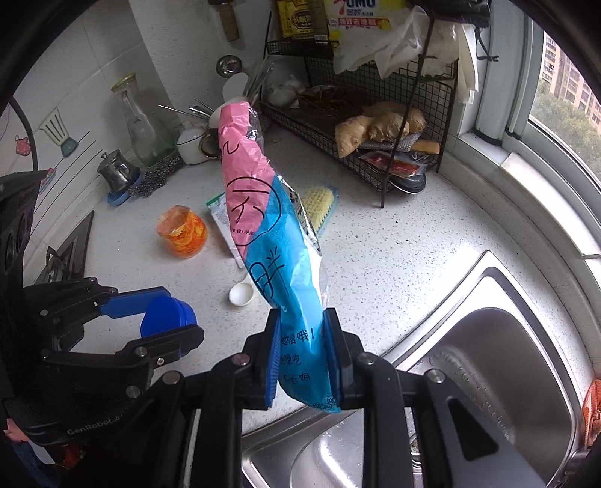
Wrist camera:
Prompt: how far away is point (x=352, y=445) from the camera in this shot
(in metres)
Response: 0.163 metres.

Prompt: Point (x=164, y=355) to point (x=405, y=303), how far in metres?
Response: 0.230 metres.

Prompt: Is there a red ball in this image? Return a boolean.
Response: False

